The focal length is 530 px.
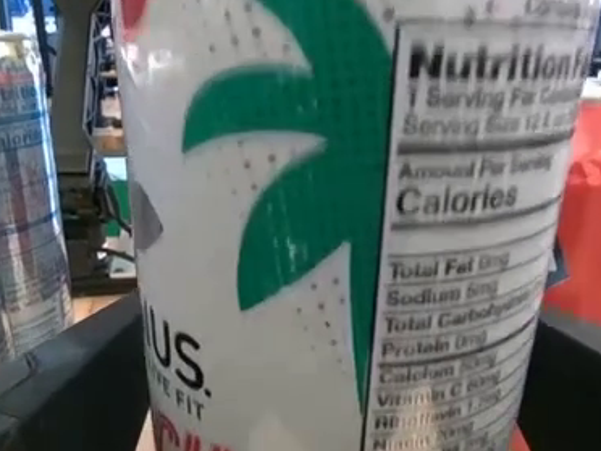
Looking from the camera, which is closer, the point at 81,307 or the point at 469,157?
the point at 469,157

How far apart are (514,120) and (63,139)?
23.18 inches

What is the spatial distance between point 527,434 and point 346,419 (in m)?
0.047

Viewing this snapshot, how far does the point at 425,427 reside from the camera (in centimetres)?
6.5

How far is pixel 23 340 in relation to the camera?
174 millimetres

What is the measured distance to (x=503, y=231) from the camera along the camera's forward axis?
0.059 metres

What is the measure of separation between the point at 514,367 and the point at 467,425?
0.40 inches

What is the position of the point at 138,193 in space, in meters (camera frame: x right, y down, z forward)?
(-0.020, -0.004, 0.064)

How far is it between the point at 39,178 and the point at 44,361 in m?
0.116

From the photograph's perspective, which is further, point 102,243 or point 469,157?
point 102,243

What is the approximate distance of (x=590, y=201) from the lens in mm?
128

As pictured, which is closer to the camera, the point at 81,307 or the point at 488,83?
the point at 488,83

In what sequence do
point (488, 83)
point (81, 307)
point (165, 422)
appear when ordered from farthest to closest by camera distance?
point (81, 307)
point (165, 422)
point (488, 83)

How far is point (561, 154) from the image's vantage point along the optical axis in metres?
0.062

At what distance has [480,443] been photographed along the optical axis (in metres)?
0.072

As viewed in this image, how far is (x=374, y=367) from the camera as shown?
60mm

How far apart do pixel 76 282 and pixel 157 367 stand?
0.558 metres

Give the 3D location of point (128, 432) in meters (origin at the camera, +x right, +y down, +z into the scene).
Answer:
(-0.029, 0.034, 0.086)

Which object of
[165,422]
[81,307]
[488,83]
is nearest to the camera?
[488,83]

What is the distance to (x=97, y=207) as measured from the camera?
56.0cm

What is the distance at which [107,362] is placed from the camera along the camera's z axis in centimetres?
7.7

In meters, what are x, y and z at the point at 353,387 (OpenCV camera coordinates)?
(0.006, 0.019, 0.061)

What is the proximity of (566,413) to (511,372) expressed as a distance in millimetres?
19
